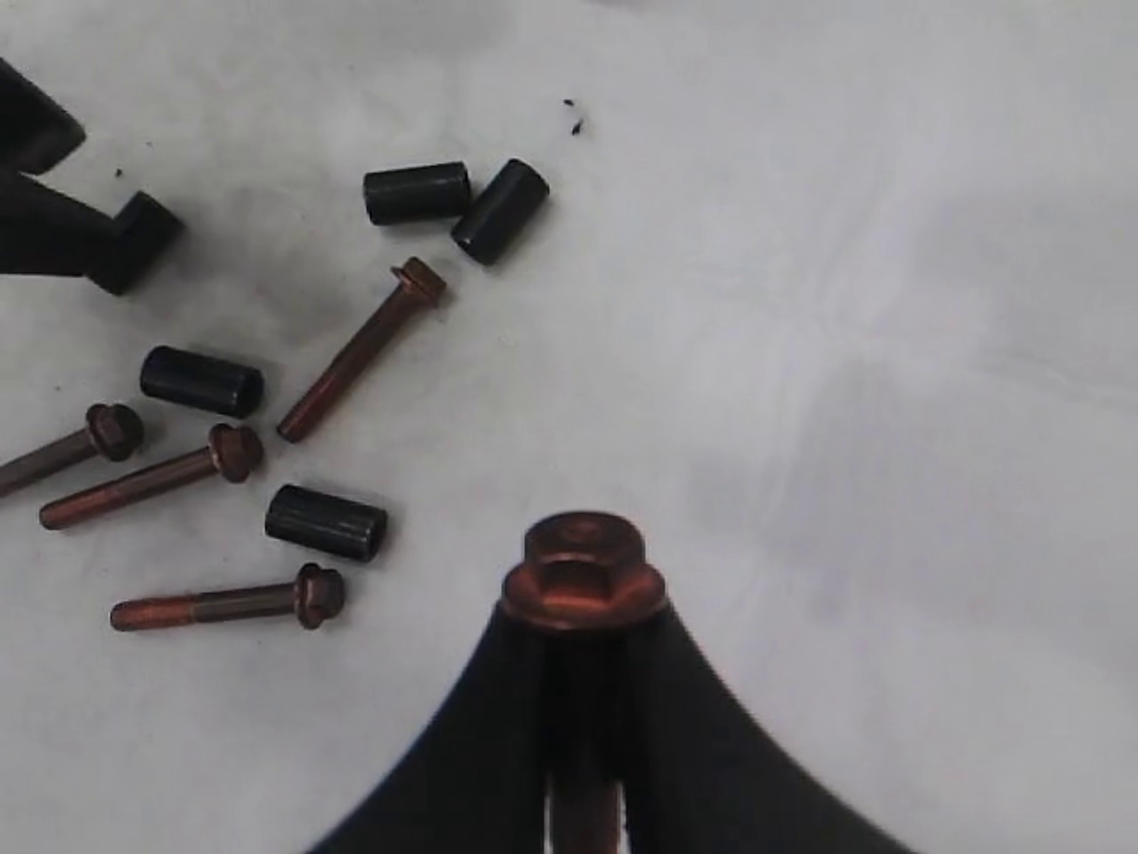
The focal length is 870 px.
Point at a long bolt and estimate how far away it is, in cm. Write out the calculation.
Pixel: (363, 349)
Endpoints: (277, 427), (431, 269)
Apparent size = √((431 − 277)² + (427 − 269)²) = 221 px
True size ≈ 7.3 cm
Distance = focal length × true size / apparent size = 870 × 7.3 / 221 = 28.7 cm
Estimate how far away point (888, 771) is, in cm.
26.8
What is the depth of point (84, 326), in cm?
29.8
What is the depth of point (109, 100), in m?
0.309
